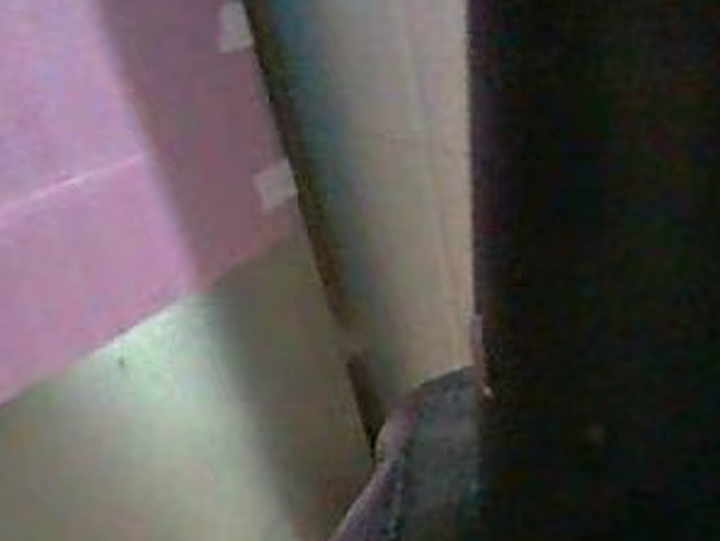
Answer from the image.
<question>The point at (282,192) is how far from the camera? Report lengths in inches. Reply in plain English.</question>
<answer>It's about 35.0 inches away.</answer>
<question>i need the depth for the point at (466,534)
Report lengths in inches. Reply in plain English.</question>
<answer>The depth is 2.5 inches.</answer>
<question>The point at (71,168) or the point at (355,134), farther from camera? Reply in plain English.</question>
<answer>The point at (355,134), it's more distant.</answer>
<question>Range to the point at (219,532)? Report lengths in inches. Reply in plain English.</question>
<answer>36.5 inches.</answer>
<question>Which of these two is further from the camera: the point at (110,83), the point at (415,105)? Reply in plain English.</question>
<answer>The point at (415,105).</answer>
